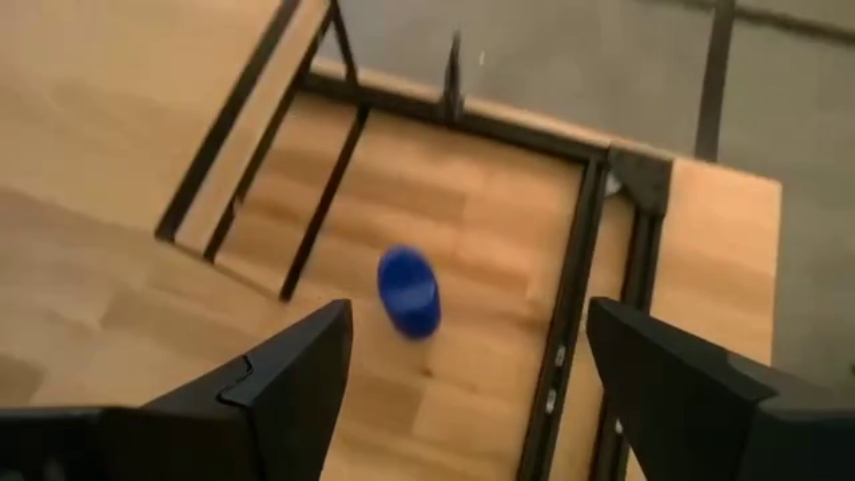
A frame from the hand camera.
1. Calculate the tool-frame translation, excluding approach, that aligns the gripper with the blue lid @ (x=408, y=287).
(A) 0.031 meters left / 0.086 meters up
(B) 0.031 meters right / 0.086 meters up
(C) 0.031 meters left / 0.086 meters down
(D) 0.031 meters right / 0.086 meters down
(C)
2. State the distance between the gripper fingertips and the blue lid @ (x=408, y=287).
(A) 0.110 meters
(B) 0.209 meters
(B)
